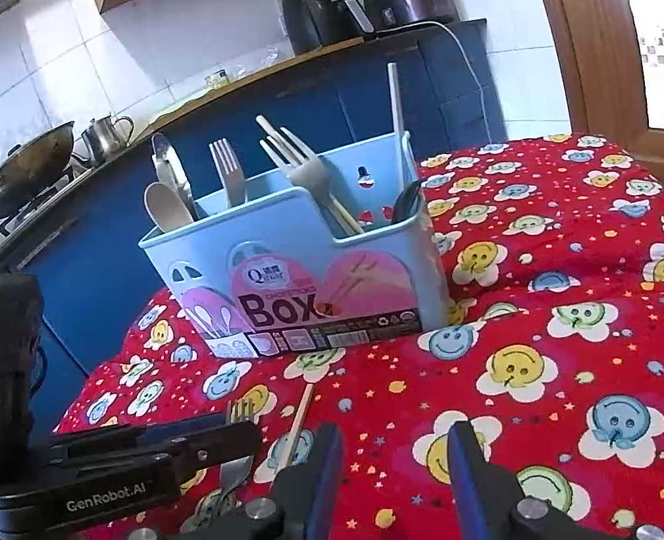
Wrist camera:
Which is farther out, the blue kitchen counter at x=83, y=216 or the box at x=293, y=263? the blue kitchen counter
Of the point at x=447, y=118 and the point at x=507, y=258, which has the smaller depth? the point at x=507, y=258
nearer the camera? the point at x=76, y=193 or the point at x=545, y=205 the point at x=545, y=205
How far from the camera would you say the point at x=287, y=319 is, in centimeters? 25.8 centimeters
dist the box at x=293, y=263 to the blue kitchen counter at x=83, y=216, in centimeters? 65.9 centimeters
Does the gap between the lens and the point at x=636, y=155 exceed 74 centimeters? yes
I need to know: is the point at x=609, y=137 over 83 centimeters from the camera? yes
